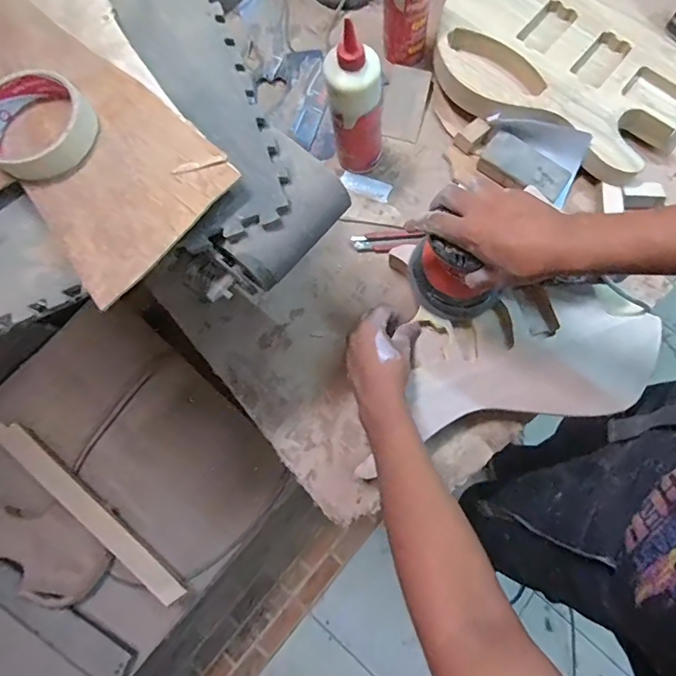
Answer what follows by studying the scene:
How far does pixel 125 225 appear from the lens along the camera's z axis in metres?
0.38

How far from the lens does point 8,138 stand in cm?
40.7

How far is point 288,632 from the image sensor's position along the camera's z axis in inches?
48.03

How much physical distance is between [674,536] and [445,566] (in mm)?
164

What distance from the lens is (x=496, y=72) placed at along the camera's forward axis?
0.63m

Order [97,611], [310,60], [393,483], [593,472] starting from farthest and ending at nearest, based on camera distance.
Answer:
[97,611] → [310,60] → [593,472] → [393,483]

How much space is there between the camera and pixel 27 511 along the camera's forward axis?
0.98m

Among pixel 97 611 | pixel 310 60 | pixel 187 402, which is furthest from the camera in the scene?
pixel 187 402

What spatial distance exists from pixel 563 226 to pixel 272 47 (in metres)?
0.57

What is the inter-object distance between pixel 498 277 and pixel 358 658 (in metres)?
1.12

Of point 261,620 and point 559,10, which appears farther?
point 261,620

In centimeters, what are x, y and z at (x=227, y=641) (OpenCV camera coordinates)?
(-25.8, 72.2, 123.0)

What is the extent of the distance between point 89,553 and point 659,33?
1273 millimetres

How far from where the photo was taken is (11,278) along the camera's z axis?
411mm

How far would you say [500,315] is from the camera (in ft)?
1.95

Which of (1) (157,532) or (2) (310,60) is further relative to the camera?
(1) (157,532)

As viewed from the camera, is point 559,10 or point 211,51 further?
point 559,10

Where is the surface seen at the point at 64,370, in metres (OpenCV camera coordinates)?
(-0.566, 0.064, 1.078)

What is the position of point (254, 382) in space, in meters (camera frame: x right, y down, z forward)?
(-0.104, 0.055, 0.632)

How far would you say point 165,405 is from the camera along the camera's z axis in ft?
3.68

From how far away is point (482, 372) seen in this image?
584mm

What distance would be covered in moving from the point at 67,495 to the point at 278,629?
606 millimetres

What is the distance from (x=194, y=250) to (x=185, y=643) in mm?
1183
